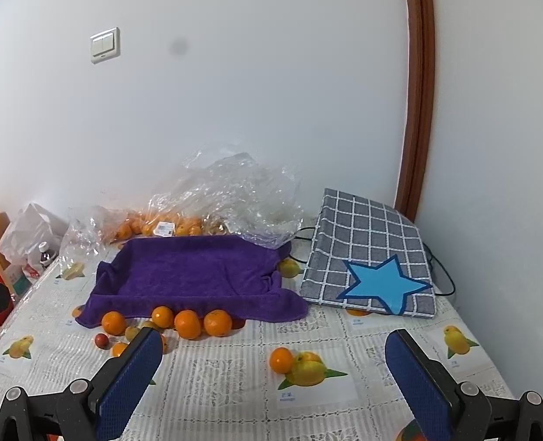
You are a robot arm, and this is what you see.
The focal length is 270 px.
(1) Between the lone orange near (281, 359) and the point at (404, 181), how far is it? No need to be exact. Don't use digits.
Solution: sixty centimetres
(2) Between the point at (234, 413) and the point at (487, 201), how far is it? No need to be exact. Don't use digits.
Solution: fifty-six centimetres
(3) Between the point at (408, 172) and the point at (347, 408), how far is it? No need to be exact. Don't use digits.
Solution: sixty-two centimetres
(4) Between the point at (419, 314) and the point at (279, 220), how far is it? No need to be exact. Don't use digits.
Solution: thirty-four centimetres
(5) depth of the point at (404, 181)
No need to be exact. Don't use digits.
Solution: sixty-nine centimetres
